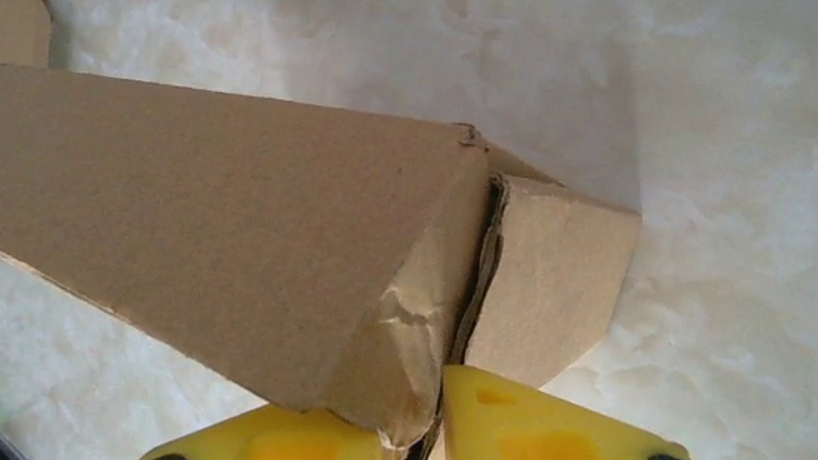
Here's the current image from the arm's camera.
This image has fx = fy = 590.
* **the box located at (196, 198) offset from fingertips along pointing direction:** 15 millimetres
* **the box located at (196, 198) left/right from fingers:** 36 millimetres left
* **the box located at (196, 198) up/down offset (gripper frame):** 28 millimetres up
